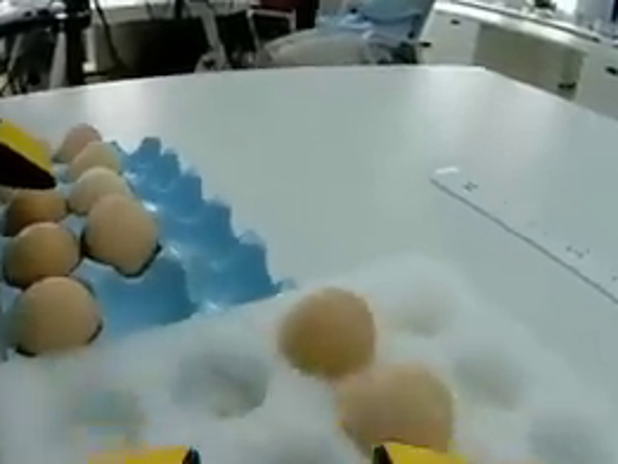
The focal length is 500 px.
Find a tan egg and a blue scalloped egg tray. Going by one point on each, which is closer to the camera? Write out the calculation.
Tan egg: pixel (327, 339), depth ≈ 19.9 cm
Blue scalloped egg tray: pixel (207, 268), depth ≈ 26.9 cm
Depths: 19.9 < 26.9
Closer to the camera: tan egg
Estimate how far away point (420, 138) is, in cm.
57.4
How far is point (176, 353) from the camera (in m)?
0.20
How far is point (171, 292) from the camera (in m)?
0.24
